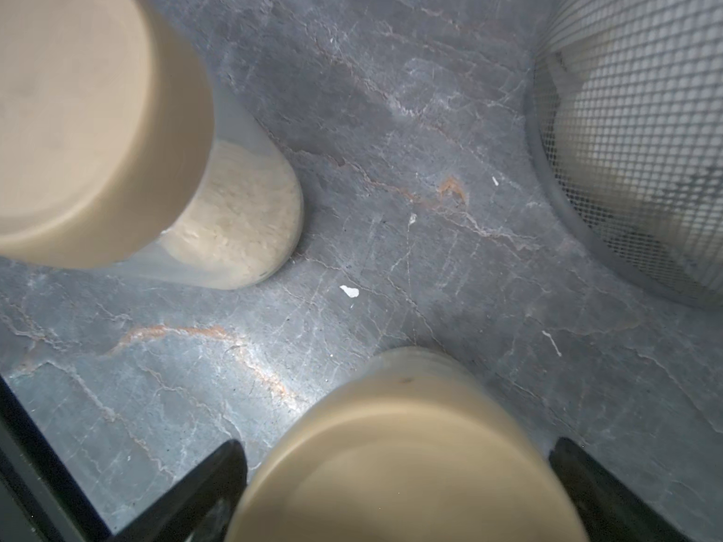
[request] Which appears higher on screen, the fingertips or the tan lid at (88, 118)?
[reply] the tan lid at (88, 118)
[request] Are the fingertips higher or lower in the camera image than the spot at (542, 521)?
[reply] higher
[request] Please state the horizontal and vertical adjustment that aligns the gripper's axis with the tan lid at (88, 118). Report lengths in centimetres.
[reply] left 8.2; up 8.6
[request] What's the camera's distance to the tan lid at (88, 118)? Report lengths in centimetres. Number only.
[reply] 8.1
